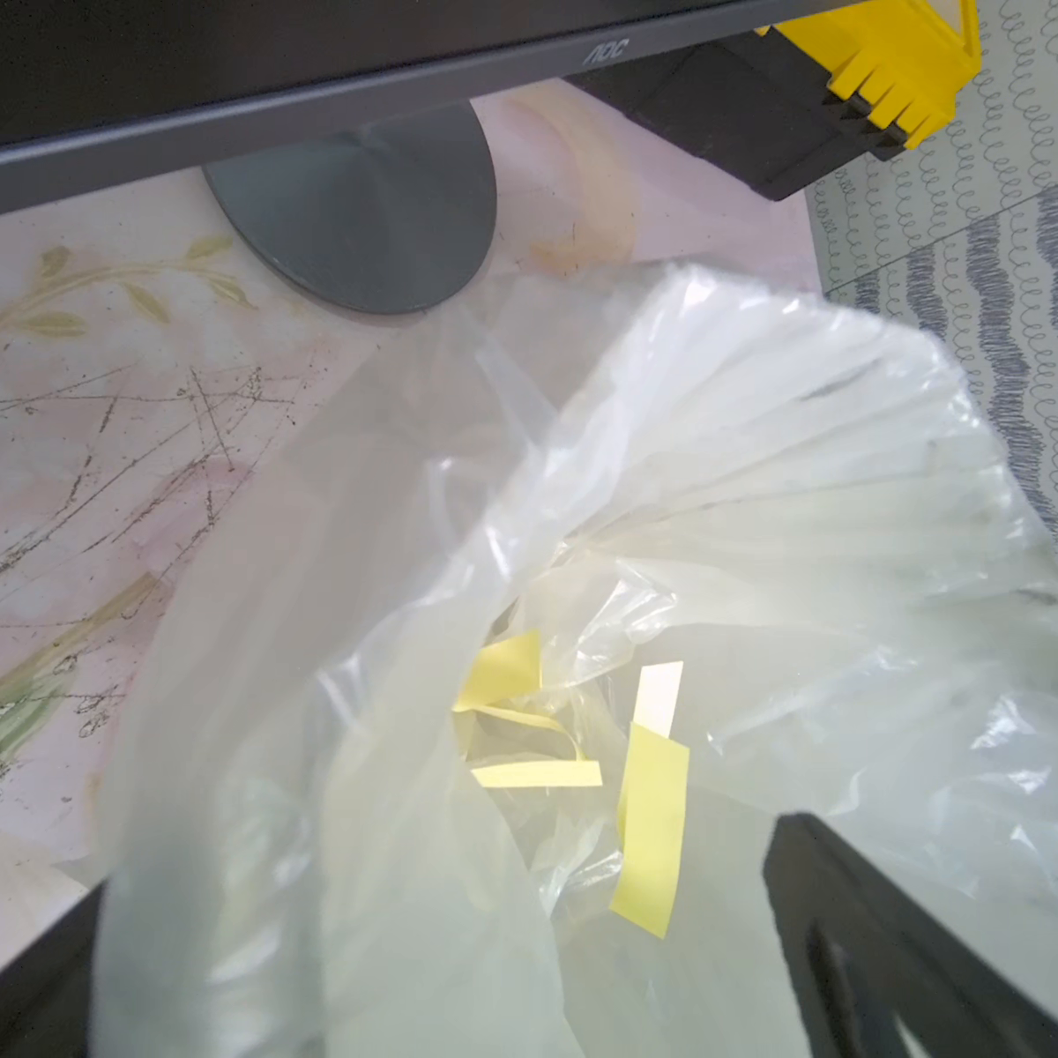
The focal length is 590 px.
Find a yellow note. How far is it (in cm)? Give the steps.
Position in the image: (656, 765)
Opposite edges: (619, 828), (682, 834)
Apparent span = sqrt((682 - 619)^2 + (834 - 828)^2) = 63 px
Real span: about 2.4 cm
Distance from the camera = focal length * real span / apparent span = 590 * 2.4 / 63 = 22.5 cm
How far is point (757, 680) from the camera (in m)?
0.222
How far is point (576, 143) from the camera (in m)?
0.467
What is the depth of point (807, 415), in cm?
15.1
